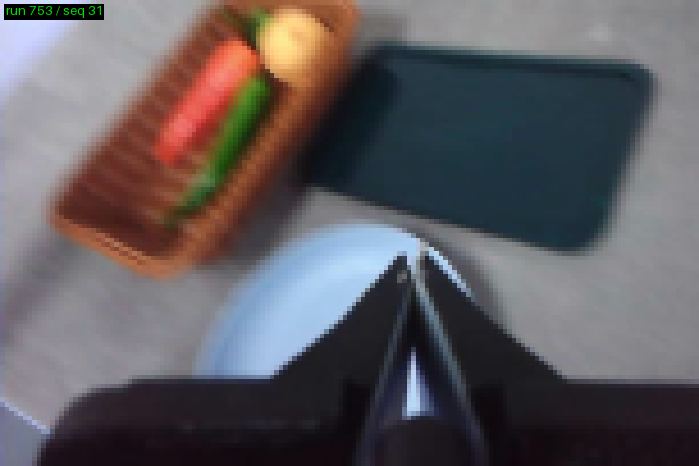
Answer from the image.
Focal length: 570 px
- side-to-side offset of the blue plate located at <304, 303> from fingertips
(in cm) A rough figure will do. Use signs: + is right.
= -8
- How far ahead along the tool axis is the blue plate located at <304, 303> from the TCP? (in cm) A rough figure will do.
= 25
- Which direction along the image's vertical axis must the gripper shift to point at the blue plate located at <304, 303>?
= down
